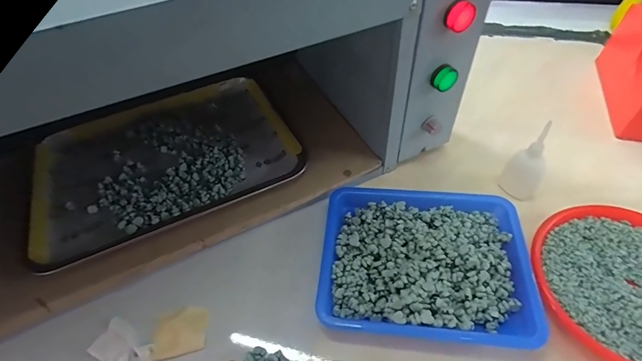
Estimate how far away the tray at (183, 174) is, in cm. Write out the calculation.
Opposite edges: (27, 247), (300, 143)
Physical size ≈ 41.1 cm
Apparent size = √((300 - 27)² + (247 - 143)²) = 292 px
Focal length ≈ 360 px
Distance from the camera = focal length · physical size / apparent size = 360 · 41.1 / 292 = 50.7 cm
